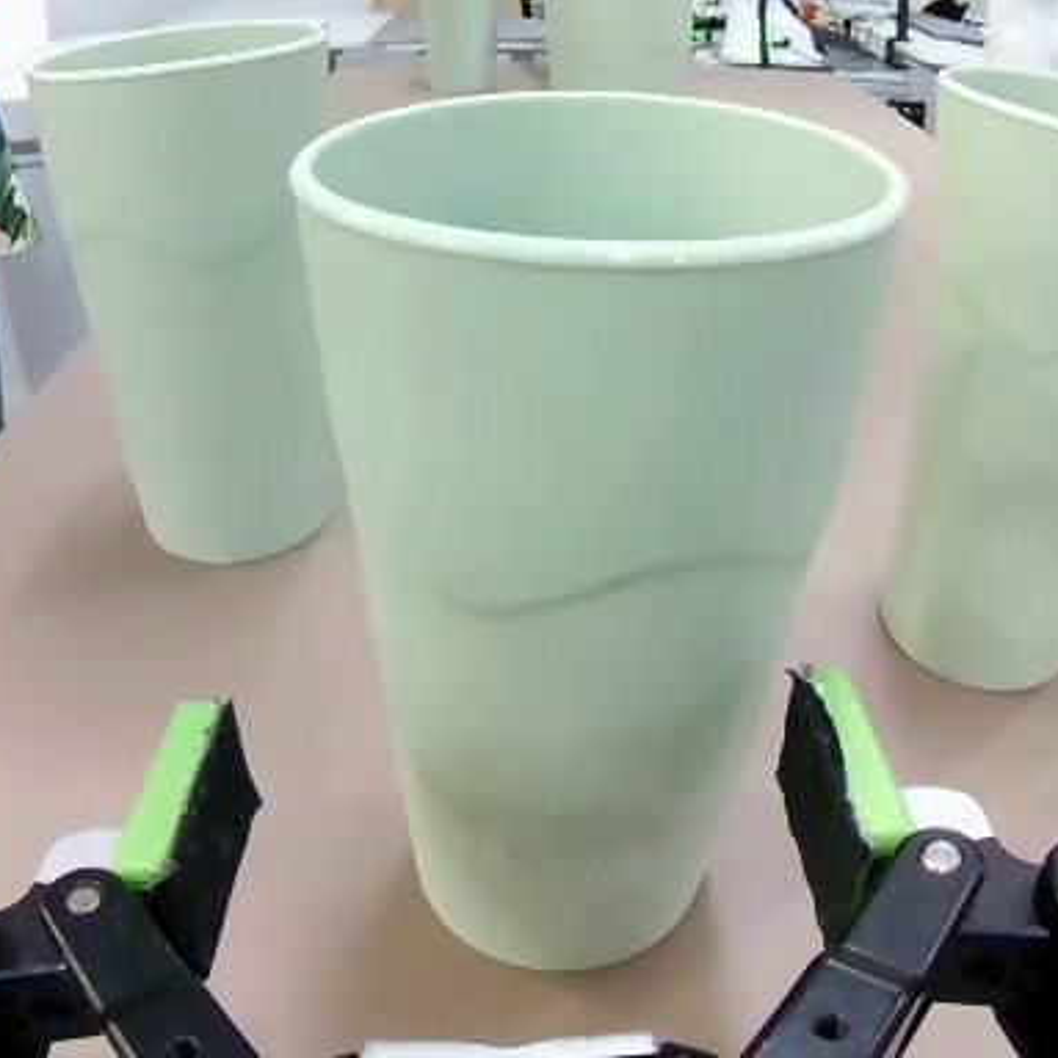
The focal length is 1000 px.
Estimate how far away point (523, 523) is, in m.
0.127
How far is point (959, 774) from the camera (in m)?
0.227
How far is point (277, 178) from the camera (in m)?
0.269
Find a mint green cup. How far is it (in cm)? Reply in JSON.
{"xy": [595, 310], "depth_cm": 10.9}
